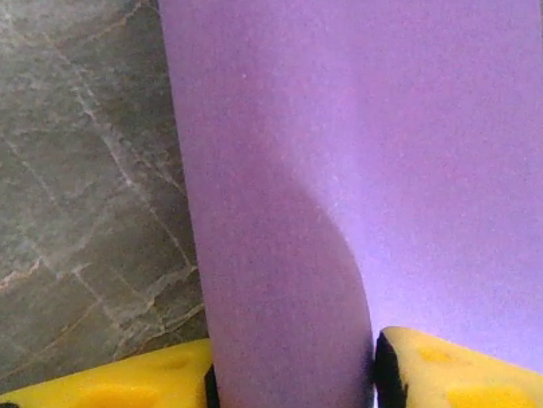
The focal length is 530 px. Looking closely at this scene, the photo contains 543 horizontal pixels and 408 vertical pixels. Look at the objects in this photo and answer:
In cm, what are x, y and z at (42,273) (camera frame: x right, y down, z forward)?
(-3.5, 1.0, 8.3)

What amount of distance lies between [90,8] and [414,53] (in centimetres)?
5.8

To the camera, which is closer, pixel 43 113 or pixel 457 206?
pixel 43 113

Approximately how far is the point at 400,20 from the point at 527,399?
0.065 metres

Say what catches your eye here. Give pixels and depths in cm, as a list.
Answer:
- paper (346, 81): 9.2 cm

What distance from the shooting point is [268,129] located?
0.229ft

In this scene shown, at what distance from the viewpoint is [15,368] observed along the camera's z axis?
0.084m

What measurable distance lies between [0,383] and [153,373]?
0.084 feet

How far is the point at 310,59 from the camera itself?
0.074 metres

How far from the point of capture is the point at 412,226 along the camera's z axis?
10.4 cm

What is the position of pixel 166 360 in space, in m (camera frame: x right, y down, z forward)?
(-0.016, 0.023, 0.082)

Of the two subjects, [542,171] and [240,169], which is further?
[542,171]

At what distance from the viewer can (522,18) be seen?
107 mm

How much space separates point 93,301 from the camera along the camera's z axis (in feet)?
0.284

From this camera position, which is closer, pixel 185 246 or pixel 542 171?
pixel 185 246

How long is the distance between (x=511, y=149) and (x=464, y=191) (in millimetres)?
15

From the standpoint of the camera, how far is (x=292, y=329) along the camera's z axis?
0.246 feet

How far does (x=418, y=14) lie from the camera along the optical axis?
0.318ft
